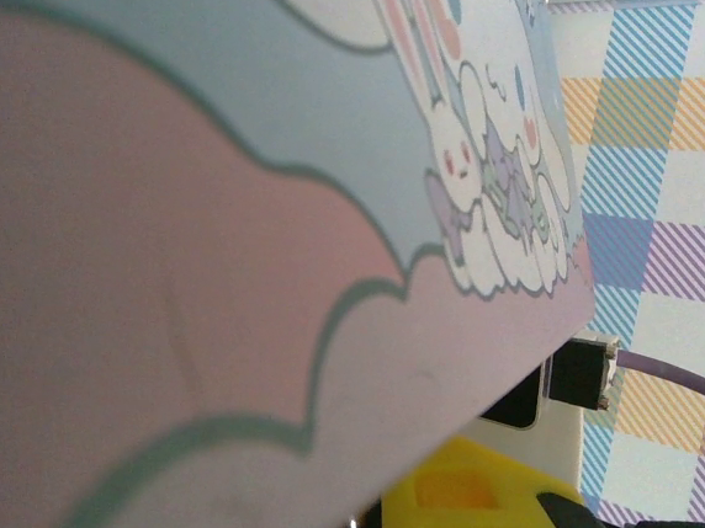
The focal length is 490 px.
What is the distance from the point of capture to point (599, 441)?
610 mm

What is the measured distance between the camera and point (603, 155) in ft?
2.038

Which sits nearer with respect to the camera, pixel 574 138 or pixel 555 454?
pixel 555 454

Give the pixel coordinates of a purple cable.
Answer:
[684,382]

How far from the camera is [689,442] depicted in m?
0.568

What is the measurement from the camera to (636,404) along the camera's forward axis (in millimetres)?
593

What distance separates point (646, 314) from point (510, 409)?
1.709ft

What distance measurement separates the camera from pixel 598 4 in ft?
2.054

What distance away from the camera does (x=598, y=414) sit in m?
0.611

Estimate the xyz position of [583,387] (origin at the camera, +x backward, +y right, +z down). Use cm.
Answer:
(-16.4, 7.8, 4.2)

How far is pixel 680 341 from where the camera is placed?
0.576 metres

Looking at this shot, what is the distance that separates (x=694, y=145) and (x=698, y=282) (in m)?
0.165

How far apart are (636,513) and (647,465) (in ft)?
0.201

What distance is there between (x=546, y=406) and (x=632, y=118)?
0.573 meters

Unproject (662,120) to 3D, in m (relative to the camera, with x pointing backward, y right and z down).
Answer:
(-0.593, 0.384, -0.179)

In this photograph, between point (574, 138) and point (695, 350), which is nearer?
point (695, 350)

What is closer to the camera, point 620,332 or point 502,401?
point 502,401

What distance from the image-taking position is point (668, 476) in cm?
57.6
